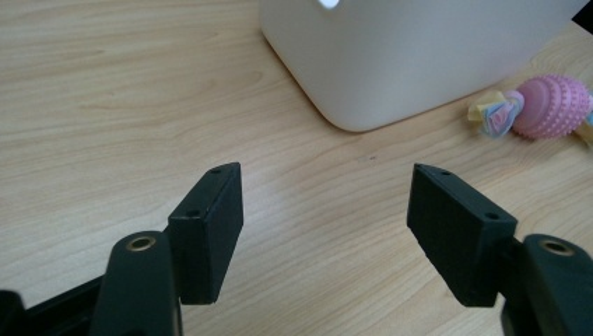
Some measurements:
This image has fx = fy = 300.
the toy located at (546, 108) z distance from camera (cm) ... 25.2
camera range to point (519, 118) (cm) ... 27.0
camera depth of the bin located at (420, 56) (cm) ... 18.7
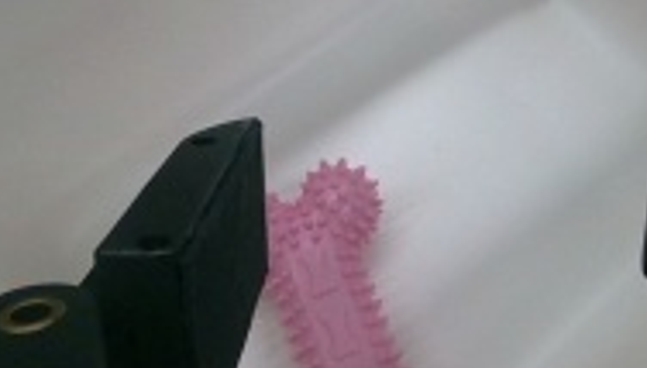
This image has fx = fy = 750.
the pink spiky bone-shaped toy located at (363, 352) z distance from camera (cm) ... 23.6
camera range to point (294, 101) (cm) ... 29.1
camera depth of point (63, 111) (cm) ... 23.5
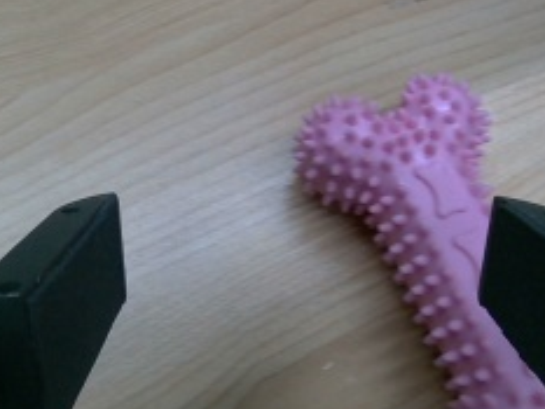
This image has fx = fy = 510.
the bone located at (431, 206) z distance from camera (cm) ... 13.0
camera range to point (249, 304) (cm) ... 14.3
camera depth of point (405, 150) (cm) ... 13.6
